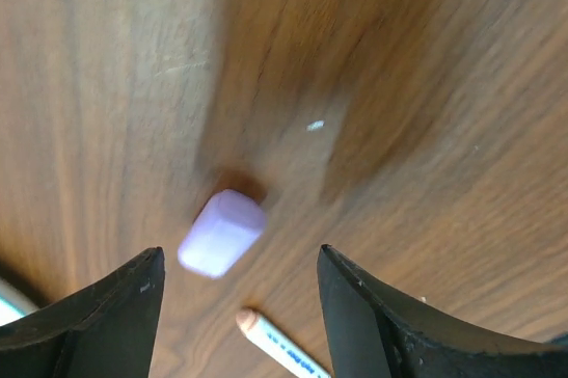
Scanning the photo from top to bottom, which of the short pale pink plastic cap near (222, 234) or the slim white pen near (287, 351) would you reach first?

the short pale pink plastic cap

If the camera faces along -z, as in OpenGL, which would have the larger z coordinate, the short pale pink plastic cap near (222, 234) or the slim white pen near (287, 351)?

the short pale pink plastic cap

